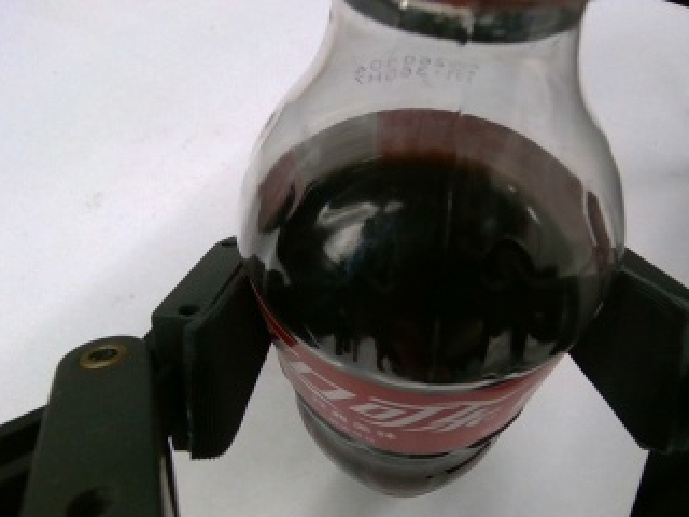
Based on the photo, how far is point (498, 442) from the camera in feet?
0.592

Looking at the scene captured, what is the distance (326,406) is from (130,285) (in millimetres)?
169

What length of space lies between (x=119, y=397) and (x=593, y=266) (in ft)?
0.240

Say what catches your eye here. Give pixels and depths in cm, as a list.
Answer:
- bottle (431, 283): 6.6 cm

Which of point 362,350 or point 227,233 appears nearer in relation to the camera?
point 362,350

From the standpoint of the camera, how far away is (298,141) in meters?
0.073

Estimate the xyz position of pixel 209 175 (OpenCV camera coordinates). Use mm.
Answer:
(-73, -45, 262)

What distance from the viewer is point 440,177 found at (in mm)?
64

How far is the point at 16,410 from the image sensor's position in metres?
0.194

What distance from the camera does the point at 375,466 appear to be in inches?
4.02

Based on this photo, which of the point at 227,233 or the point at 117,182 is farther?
the point at 117,182

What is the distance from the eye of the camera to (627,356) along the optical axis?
83 mm

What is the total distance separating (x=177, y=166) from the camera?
0.872ft

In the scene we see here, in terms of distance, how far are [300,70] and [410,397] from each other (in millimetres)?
284

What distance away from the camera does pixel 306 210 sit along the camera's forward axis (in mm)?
71

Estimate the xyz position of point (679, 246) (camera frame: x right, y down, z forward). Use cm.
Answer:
(17.3, -0.6, 22.8)

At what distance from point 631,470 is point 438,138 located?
0.582ft

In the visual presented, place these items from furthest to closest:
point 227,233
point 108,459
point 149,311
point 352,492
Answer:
point 227,233
point 149,311
point 352,492
point 108,459
